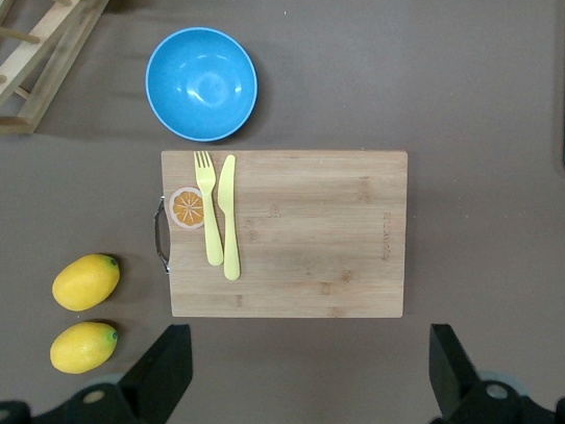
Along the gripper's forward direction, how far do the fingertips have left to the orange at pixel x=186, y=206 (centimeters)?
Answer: That'd be 37.9 cm.
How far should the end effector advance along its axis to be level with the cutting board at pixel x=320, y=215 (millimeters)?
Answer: That'd be 385 mm.
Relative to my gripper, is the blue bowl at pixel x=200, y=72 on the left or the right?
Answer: Going by the photo, left.
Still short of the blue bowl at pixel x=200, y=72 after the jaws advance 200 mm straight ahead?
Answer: yes
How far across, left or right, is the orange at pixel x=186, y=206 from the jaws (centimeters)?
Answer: 19.3 cm left, roughly.
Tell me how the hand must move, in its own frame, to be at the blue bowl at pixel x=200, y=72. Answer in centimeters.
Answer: You'd move 16.4 cm left, 16.9 cm up and 36.5 cm forward.
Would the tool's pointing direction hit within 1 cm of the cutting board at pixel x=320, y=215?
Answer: no
